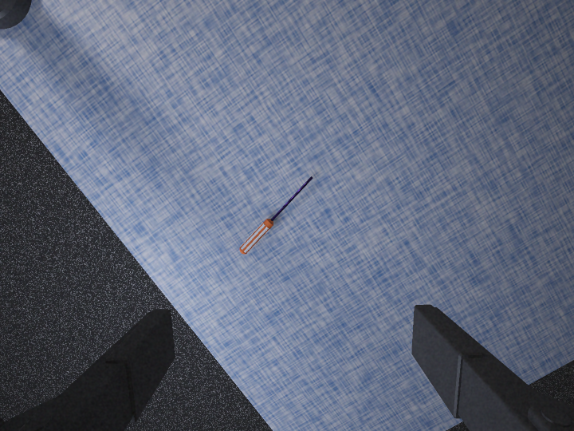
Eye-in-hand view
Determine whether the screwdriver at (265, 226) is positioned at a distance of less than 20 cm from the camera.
no
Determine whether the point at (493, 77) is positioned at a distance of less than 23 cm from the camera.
no
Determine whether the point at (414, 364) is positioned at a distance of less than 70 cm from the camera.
yes
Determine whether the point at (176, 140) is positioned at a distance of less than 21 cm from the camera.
no
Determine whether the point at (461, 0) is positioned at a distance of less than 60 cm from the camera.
yes
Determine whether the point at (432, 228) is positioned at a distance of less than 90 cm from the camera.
yes
